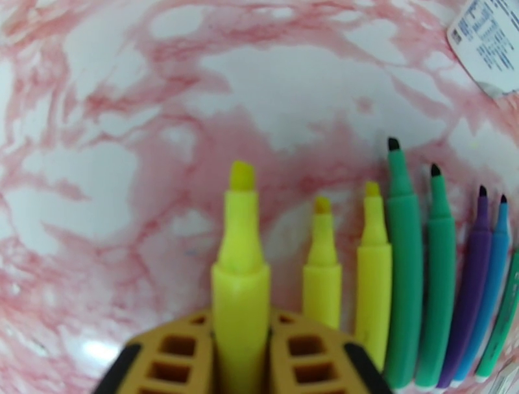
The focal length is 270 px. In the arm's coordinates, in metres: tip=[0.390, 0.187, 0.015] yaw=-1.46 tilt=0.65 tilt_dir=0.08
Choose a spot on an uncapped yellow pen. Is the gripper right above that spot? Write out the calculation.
Uncapped yellow pen: pixel (239, 258)
Where the gripper would land: (251, 321)
Gap right in the picture ~ -0.004 m
Gap up in the picture ~ 0.027 m
Picture right, in the arm's axes = (cos(yaw), sin(yaw)) = (cos(-1.46), sin(-1.46)) = (0.111, -0.994)
Picture up, in the arm's axes = (-sin(yaw), cos(yaw)) = (0.994, 0.111)
Move = gap right * picture right + gap up * picture up = -0.004 * (0.111, -0.994) + 0.027 * (0.994, 0.111) = (0.026, 0.007) m
Target = tip + move = (0.390, 0.187) + (0.026, 0.007) = (0.416, 0.194) m
Distance to move = sqrt(0.026**2 + 0.007**2) = 0.027 m
Lined up (within 0.02 m)? 0.027 >= 0.02, so no
